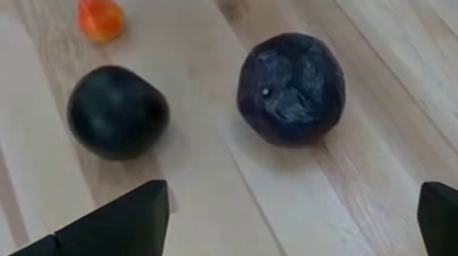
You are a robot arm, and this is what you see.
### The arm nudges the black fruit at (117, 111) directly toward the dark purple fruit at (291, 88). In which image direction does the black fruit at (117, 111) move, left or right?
right

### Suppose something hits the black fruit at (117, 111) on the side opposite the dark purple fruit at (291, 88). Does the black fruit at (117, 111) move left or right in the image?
right

